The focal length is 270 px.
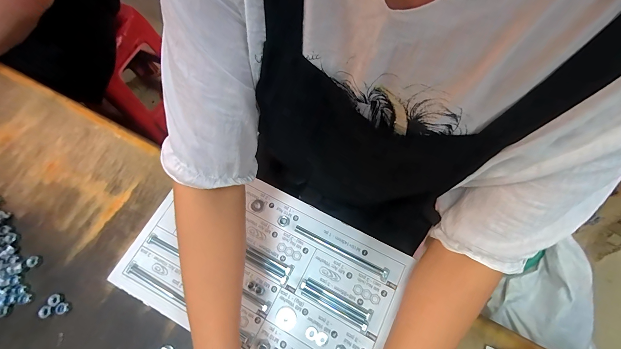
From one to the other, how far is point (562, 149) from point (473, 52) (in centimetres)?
10.6

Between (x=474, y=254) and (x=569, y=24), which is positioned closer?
(x=569, y=24)

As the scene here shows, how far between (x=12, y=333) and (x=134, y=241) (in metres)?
0.205

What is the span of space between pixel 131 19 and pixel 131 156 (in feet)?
2.523

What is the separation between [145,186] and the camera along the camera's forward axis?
1.545 feet

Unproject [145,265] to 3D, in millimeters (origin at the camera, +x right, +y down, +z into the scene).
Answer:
(-251, 138, 417)

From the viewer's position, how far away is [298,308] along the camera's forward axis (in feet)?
1.307

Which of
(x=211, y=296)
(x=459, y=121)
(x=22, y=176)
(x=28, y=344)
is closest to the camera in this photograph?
(x=459, y=121)

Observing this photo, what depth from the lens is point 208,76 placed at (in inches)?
9.33

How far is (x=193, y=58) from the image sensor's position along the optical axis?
229 millimetres

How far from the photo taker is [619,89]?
171 mm

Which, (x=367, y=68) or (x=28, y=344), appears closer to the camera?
(x=367, y=68)

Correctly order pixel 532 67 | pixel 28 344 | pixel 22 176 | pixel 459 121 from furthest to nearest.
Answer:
pixel 22 176 > pixel 28 344 > pixel 459 121 > pixel 532 67

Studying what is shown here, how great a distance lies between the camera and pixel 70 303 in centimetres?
40.8

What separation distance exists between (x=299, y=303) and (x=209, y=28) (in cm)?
36.1

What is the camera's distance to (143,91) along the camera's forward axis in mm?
1392

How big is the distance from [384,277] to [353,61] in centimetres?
31.3

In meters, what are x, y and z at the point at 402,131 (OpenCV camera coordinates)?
(0.085, -0.039, 0.251)

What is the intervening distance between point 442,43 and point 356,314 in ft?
1.164

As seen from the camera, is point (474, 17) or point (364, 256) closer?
point (474, 17)

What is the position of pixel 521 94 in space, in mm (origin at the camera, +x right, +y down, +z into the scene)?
(151, -57, 196)

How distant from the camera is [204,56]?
0.747 feet

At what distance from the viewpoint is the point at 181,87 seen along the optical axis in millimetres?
248
